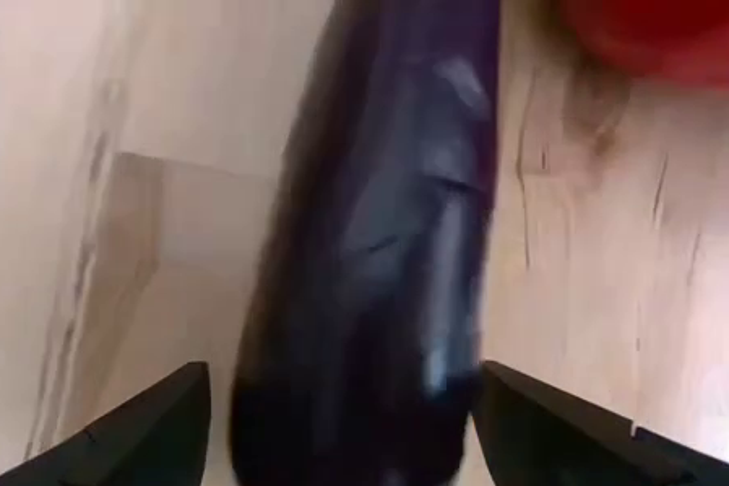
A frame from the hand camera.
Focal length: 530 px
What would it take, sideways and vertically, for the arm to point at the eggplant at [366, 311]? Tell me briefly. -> Roughly 0.2 centimetres to the right and 1.8 centimetres up.
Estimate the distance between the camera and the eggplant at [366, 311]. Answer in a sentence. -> Its depth is about 9.8 centimetres.
